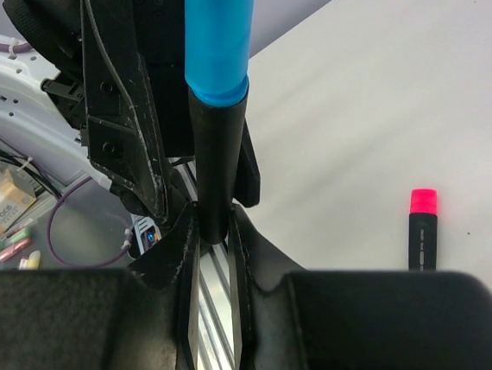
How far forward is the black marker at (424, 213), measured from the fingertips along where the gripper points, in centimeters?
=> 11.8 centimeters.
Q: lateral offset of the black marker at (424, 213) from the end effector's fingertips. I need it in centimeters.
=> Right: 23.1 centimeters.
